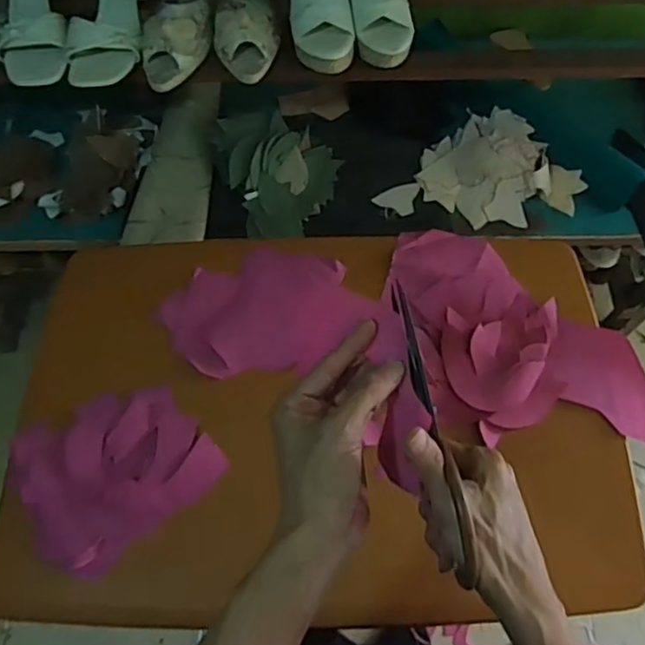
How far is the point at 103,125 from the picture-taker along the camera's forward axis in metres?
0.998

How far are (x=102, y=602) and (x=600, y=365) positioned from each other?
0.652 meters

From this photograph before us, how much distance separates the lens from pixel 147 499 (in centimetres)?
73.8

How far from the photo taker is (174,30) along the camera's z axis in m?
0.769

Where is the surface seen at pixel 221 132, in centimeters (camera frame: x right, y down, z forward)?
(-15.8, -30.3, 95.7)

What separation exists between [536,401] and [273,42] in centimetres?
57.8

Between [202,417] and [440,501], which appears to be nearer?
[440,501]

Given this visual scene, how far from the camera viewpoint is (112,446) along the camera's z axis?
0.771 metres

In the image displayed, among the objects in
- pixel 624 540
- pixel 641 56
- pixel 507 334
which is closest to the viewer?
pixel 624 540

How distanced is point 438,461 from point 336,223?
64.7 centimetres

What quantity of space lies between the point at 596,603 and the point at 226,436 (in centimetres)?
45.8

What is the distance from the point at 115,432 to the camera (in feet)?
2.552

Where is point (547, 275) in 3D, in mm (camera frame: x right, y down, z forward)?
(322, -71, 876)

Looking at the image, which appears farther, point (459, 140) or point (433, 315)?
point (459, 140)

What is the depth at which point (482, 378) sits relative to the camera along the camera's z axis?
78.4 centimetres

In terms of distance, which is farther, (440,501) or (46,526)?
(46,526)

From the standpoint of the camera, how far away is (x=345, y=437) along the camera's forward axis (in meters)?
0.410

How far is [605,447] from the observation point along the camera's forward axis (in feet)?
2.448

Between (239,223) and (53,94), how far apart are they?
42.6 cm

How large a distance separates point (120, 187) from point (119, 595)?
595 mm

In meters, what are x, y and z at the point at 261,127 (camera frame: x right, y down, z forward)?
(-0.096, -0.314, 0.962)

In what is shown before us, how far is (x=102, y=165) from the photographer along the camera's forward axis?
0.996 m

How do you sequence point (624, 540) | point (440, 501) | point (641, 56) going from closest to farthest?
point (440, 501) < point (624, 540) < point (641, 56)
